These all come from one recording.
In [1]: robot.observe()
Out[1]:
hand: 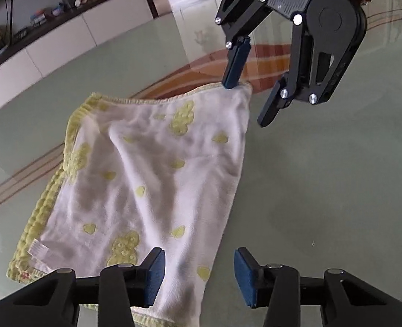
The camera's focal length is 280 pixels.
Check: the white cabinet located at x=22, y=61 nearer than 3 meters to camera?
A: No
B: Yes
B
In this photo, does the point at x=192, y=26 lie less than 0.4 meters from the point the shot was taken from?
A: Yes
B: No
B
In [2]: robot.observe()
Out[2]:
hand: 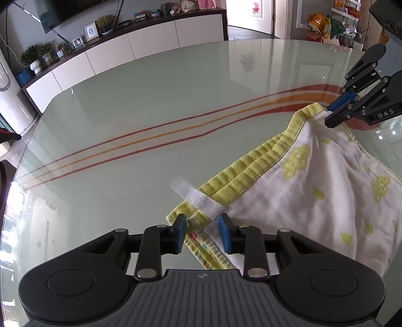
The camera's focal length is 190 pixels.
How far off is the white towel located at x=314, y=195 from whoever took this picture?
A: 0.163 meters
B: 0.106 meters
A
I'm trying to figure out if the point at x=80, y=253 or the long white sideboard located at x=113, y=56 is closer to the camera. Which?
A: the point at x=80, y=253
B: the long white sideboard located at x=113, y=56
A
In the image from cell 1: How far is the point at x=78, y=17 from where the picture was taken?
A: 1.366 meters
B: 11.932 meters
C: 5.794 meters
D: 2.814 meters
A
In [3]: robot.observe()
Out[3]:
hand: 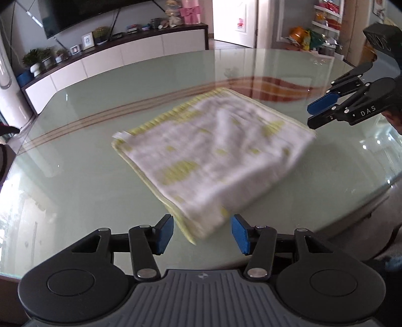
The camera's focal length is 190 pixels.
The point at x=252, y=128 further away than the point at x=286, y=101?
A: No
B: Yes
A
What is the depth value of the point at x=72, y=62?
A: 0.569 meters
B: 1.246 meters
B
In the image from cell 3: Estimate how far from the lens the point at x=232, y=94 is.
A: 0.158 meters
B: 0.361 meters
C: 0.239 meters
B
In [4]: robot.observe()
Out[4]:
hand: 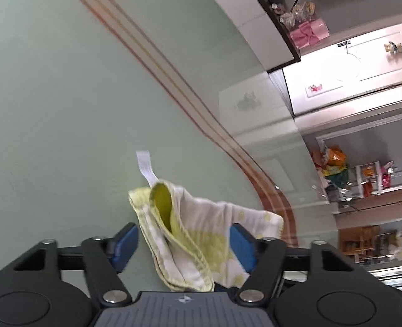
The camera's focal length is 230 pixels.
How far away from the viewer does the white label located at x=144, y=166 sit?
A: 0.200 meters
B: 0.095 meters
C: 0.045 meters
A
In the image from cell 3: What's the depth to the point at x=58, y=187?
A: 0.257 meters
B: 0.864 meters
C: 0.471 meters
A
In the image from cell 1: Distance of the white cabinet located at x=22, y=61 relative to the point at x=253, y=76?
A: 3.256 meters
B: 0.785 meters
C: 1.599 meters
C
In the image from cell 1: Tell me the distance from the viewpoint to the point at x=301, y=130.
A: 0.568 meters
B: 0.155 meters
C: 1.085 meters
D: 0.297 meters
D
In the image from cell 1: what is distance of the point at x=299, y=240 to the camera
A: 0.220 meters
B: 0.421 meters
A
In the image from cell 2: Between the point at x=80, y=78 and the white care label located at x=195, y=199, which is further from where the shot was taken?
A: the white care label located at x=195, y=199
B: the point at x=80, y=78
B
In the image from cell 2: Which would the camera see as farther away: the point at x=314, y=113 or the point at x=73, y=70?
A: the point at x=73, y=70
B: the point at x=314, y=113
A
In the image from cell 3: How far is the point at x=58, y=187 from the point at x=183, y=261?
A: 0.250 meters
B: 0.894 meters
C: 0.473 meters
A
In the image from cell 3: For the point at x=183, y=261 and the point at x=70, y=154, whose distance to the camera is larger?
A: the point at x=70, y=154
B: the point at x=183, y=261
A
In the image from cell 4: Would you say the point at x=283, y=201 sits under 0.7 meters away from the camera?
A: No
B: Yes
B
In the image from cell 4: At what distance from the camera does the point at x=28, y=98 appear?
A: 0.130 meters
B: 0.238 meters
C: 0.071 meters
A
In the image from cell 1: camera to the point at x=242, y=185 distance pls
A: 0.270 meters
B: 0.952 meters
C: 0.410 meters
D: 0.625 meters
A
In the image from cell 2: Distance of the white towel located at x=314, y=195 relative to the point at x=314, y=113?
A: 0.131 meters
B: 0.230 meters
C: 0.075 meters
A
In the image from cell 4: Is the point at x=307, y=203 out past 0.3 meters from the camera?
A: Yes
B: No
A
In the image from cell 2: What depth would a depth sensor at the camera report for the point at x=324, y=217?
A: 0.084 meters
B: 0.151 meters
B
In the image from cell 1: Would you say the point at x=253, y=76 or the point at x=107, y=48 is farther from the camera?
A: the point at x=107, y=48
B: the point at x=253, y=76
A
